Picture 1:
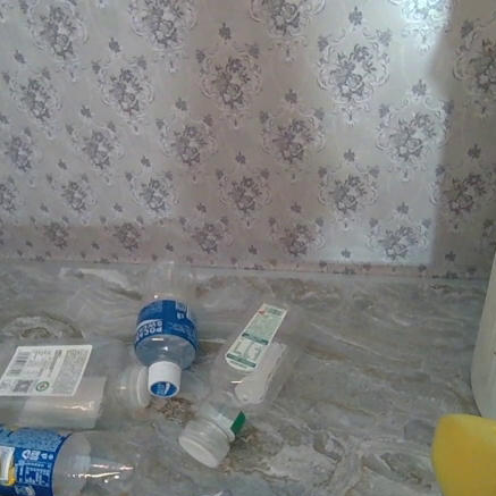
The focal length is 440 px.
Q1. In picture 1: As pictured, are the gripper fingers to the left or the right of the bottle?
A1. right

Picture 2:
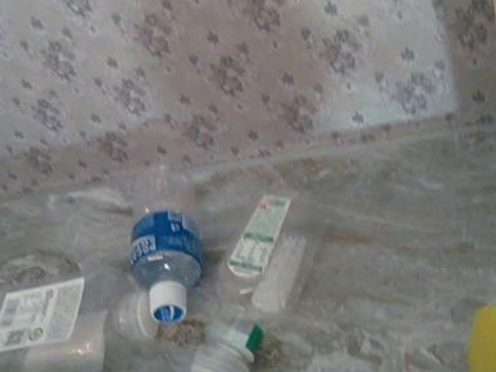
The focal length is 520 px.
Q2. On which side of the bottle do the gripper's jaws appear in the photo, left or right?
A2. right

